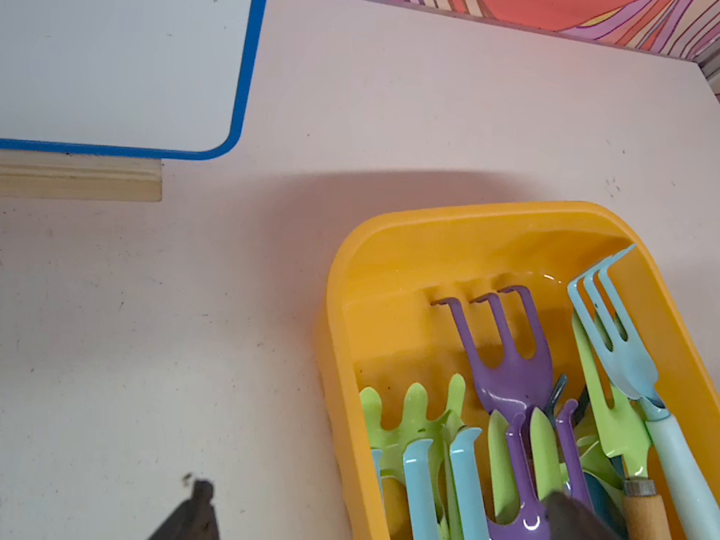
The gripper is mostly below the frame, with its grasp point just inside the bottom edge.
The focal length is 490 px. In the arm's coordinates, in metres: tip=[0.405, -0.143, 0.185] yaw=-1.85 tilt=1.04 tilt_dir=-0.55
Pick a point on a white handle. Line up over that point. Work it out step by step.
White handle: pixel (697, 508)
Where the gripper would land: (227, 538)
Error right in the image: about 0.262 m
Error up in the image: about 0.013 m
Image right, in the arm's axes = (cos(yaw), sin(yaw)) = (cos(-1.85), sin(-1.85)) = (-0.276, -0.961)
Image up, in the arm's axes = (-sin(yaw), cos(yaw)) = (0.961, -0.276)
Move = error right * image right + error up * image up = 0.262 * (-0.276, -0.961) + 0.013 * (0.961, -0.276) = (-0.060, -0.255) m
New position = tip + move = (0.405, -0.143) + (-0.060, -0.255) = (0.345, -0.398) m
Length of the move = sqrt((-0.060)^2 + (-0.255)^2) = 0.262 m
Lined up to begin with (within 0.02 m)? 0.262 >= 0.02, so no
